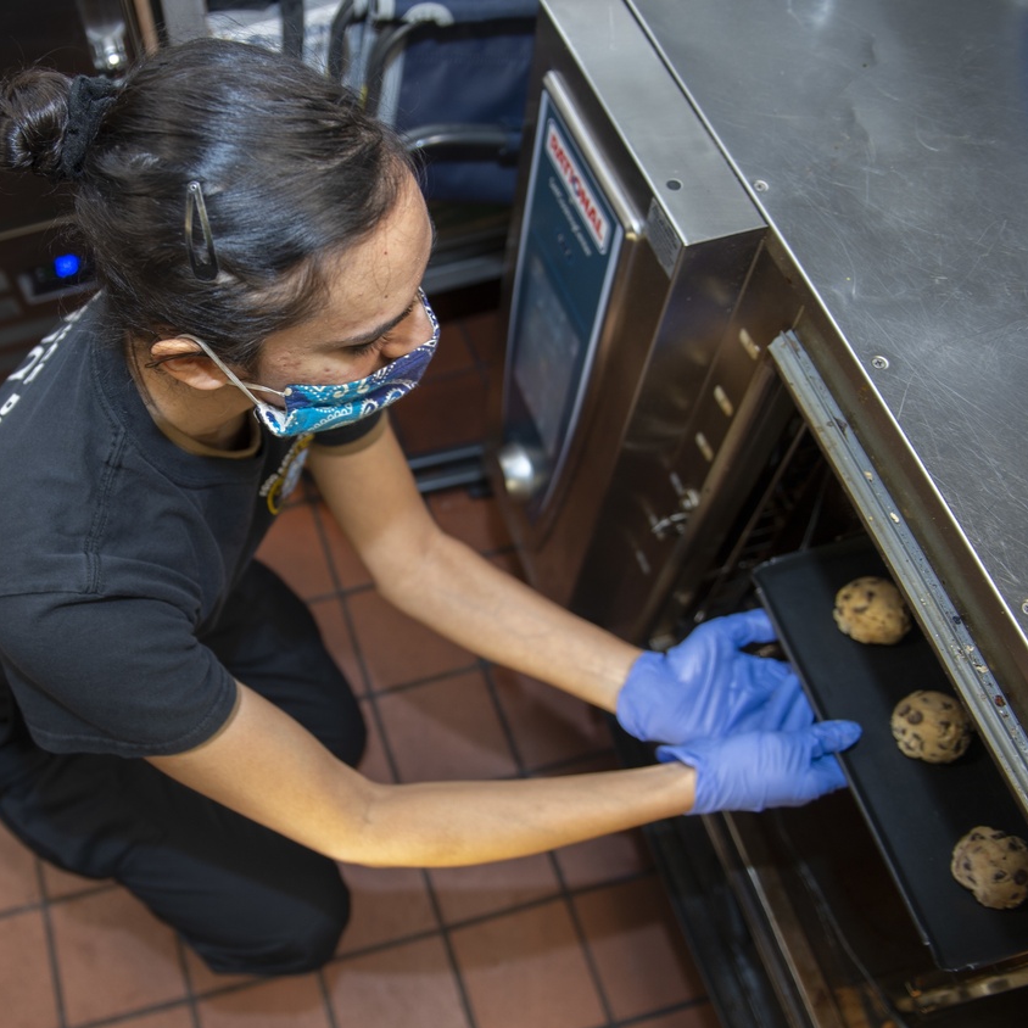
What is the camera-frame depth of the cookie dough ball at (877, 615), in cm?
115.5
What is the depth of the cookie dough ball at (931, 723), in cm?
108.2
